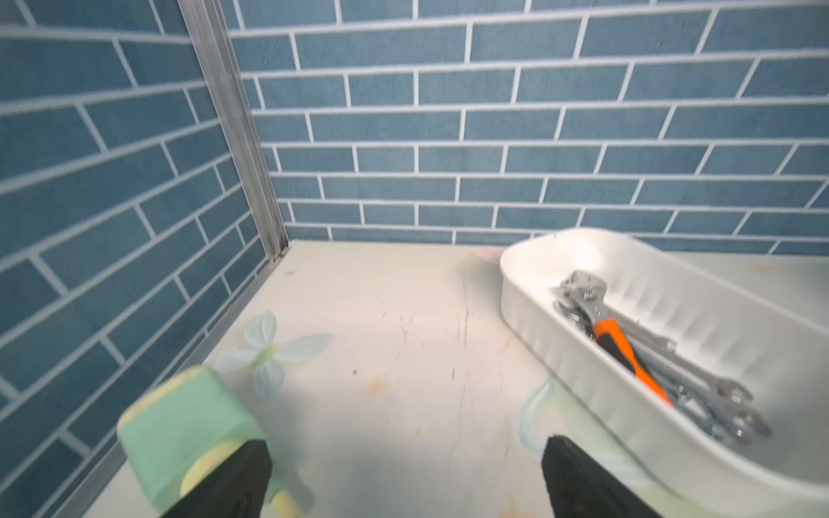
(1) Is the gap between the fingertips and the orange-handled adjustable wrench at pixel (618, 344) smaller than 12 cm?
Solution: No.
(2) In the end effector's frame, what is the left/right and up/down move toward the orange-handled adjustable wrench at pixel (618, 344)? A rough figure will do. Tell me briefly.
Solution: It's 20 cm right and 9 cm down.
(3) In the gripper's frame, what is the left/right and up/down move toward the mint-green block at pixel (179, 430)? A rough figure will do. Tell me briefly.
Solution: Move 12 cm left and 5 cm down.
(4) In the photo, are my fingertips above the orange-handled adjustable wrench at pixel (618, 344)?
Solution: No.
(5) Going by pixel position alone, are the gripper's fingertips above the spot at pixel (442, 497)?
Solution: Yes.
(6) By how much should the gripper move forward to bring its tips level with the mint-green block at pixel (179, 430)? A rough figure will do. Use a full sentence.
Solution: To be level with the mint-green block at pixel (179, 430), the gripper must still advance 4 cm.
